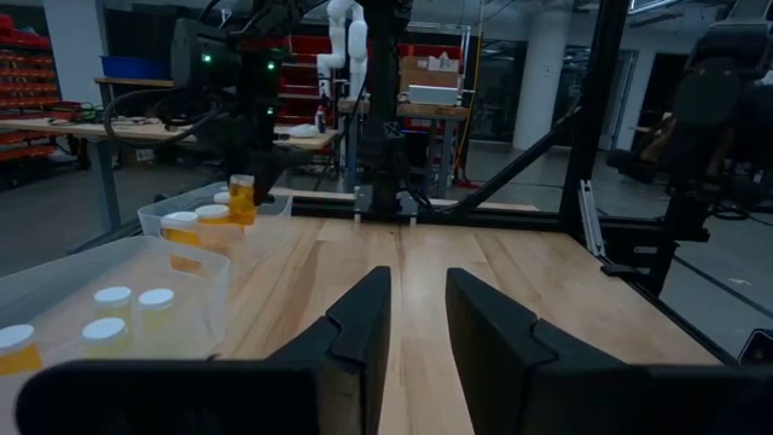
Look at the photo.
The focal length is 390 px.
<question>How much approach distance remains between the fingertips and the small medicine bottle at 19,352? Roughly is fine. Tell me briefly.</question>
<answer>Something like 13cm.</answer>
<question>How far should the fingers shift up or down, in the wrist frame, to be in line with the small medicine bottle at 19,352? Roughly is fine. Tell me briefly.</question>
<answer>Jog 13cm down.</answer>
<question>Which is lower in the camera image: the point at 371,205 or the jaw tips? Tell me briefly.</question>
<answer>In the camera image, the jaw tips appear lower than the point at 371,205.</answer>
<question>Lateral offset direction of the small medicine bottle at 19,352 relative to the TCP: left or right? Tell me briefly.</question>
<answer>I'm going with left.</answer>
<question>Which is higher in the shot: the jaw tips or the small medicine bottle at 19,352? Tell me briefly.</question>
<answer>In the shot, the jaw tips appear higher than the small medicine bottle at 19,352.</answer>
